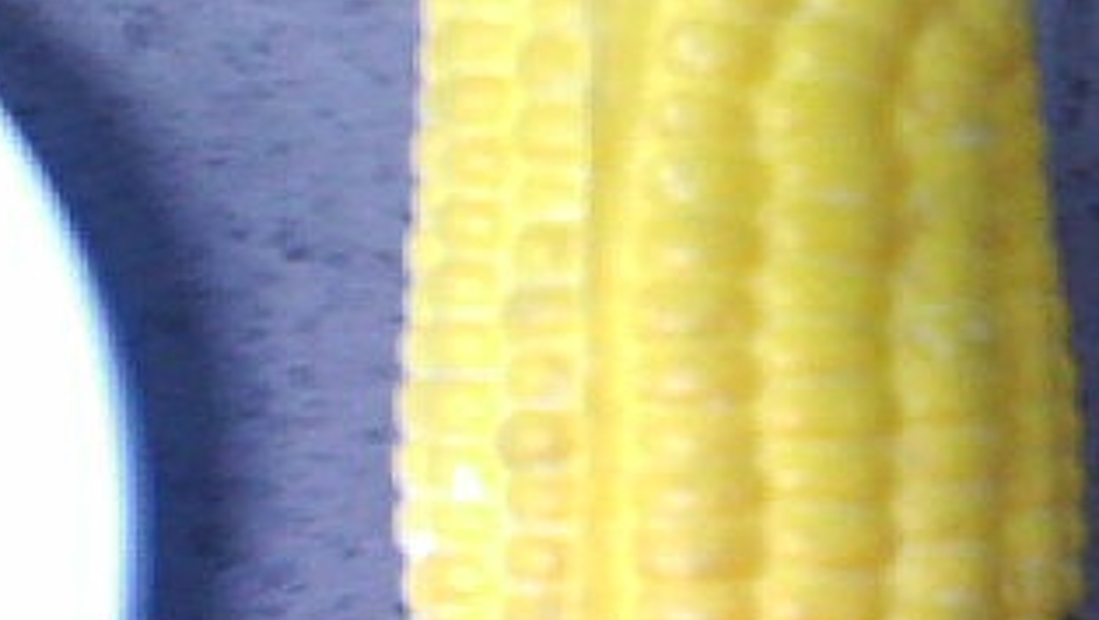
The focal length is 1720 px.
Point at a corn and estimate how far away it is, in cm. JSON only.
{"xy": [740, 404], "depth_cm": 10.1}
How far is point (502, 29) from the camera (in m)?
0.110
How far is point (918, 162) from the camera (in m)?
0.107
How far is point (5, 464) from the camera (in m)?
0.215
